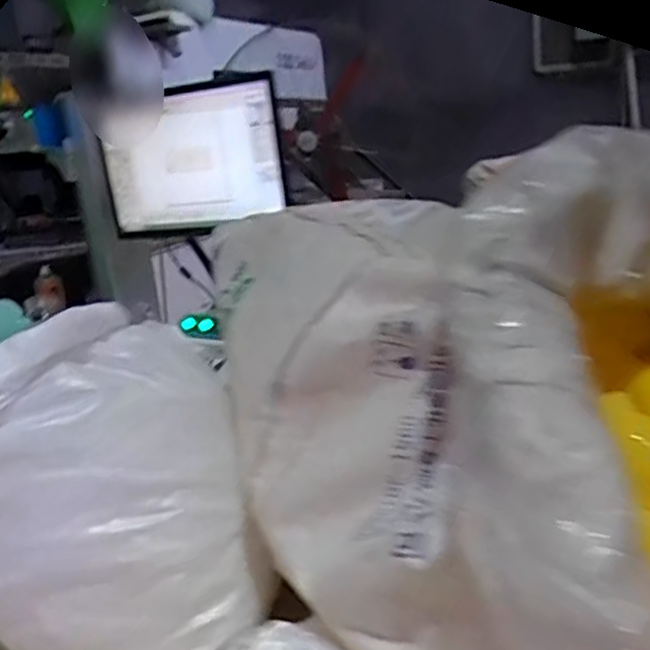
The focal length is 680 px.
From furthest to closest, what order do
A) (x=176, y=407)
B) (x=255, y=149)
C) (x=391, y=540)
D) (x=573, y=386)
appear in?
1. (x=255, y=149)
2. (x=176, y=407)
3. (x=391, y=540)
4. (x=573, y=386)

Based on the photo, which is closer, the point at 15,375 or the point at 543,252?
the point at 543,252

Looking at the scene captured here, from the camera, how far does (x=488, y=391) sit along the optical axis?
46.7 centimetres

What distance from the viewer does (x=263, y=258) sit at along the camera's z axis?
2.939 ft

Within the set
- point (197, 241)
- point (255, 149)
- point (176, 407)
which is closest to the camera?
point (176, 407)

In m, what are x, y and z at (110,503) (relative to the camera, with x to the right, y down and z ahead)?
(-0.212, 0.177, 0.674)

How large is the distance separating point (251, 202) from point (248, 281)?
479 mm

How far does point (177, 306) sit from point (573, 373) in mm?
1308

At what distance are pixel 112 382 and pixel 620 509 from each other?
52.4 cm

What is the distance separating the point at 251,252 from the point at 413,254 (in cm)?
26.2

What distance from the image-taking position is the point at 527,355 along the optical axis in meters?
0.473

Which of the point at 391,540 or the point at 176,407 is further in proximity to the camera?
the point at 176,407

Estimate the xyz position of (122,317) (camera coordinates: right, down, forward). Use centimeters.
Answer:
(-25.9, -0.9, 87.2)

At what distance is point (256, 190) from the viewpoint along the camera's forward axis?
52.72 inches

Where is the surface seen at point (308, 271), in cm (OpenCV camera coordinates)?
(-1.9, -6.1, 79.2)

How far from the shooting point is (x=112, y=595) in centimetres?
66.1

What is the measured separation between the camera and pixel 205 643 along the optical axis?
0.651 meters

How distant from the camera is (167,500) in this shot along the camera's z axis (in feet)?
2.271

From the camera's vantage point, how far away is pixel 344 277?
782mm

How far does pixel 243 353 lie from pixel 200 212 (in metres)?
0.716

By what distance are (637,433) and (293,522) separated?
1.075 ft

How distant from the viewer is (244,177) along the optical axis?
4.401ft

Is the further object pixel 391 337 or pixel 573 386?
pixel 391 337
